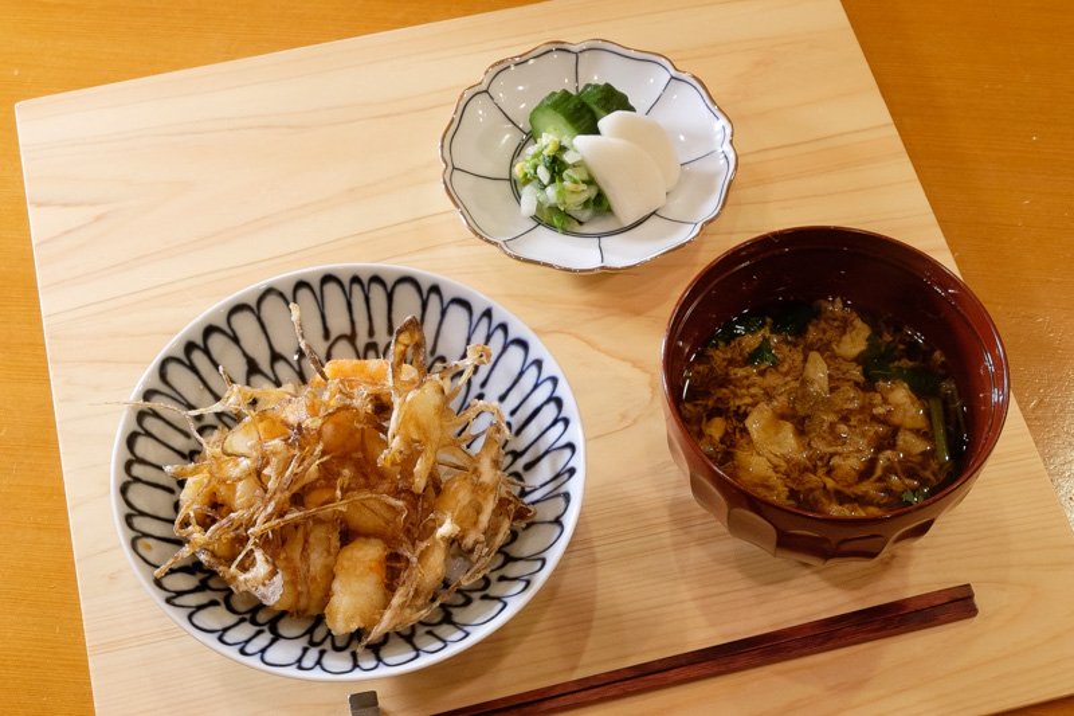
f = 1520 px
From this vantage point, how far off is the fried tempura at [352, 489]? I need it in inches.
19.5in
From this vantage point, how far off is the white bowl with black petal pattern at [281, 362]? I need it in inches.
21.5in
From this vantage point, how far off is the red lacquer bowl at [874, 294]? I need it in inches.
21.0in
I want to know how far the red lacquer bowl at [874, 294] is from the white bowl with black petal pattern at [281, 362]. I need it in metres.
0.212m
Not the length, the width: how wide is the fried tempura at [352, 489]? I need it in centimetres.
10.9cm
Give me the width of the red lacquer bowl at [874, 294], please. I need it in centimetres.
11.7cm
